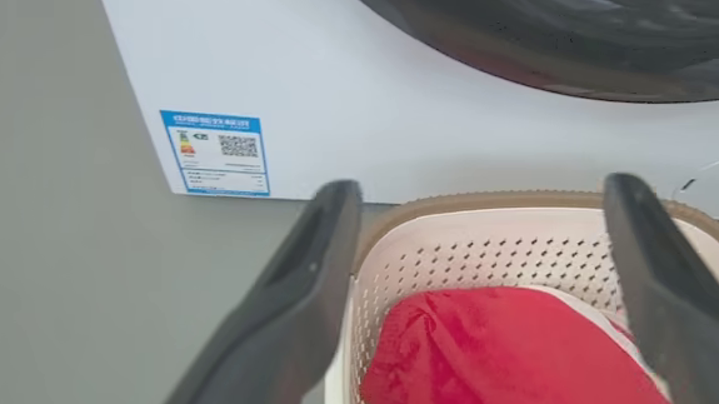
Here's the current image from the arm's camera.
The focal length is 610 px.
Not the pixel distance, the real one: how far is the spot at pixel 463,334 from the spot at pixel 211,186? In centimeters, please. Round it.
28
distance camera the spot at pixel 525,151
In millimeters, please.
530
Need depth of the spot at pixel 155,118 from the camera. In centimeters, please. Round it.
54
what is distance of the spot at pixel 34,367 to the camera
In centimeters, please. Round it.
56
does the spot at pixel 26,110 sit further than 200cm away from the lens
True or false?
false
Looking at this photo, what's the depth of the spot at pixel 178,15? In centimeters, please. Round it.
44
